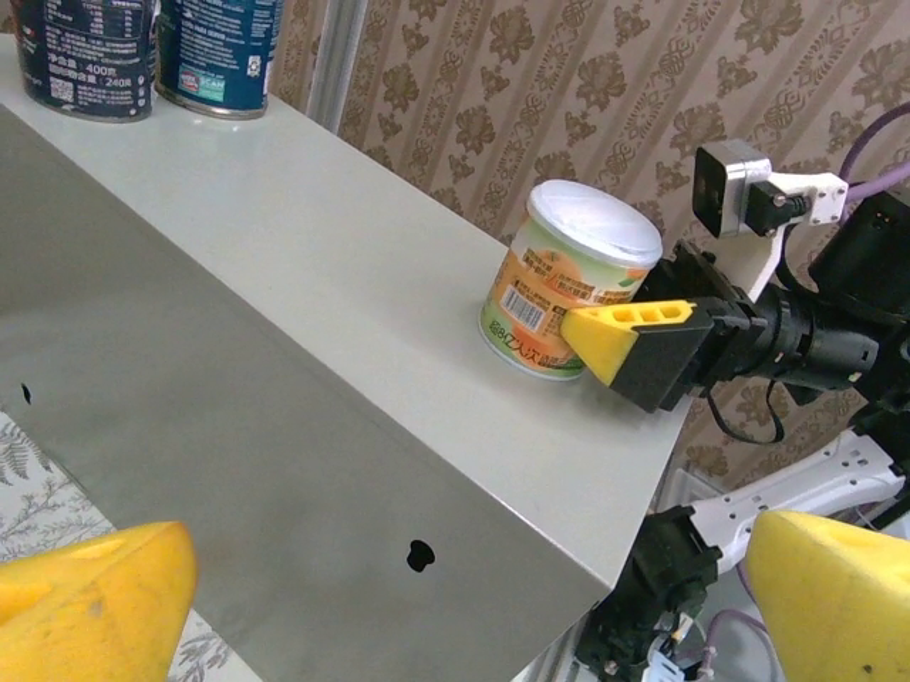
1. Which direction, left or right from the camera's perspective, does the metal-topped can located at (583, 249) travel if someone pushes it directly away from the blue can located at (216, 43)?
right
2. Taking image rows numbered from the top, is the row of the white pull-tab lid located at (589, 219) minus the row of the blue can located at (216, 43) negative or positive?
positive
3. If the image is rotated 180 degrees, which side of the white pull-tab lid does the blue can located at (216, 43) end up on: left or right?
right
